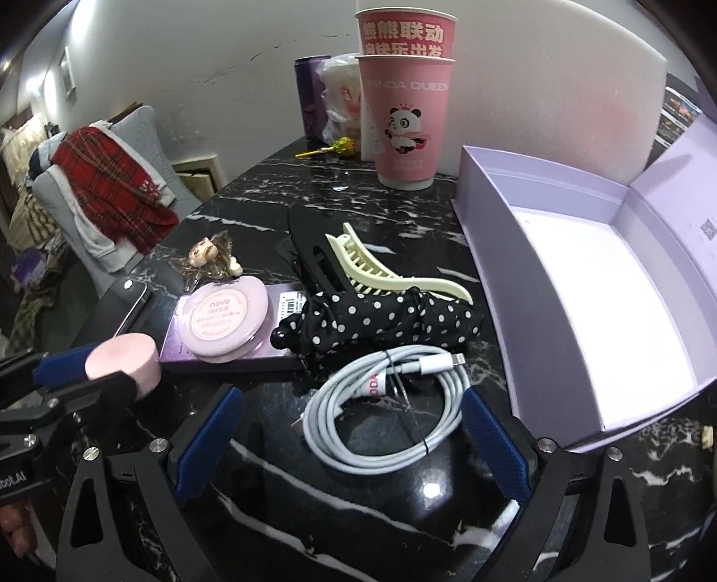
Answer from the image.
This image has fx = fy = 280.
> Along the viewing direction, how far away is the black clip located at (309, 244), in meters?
approximately 0.132 meters
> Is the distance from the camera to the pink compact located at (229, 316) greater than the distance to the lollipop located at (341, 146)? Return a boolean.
false
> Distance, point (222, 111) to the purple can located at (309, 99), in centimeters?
approximately 45.4 centimeters
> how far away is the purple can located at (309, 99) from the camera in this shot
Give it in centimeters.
approximately 31.4 centimeters
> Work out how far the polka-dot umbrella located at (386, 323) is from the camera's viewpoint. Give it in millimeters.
approximately 118 millimeters
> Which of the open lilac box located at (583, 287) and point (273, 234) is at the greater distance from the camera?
point (273, 234)
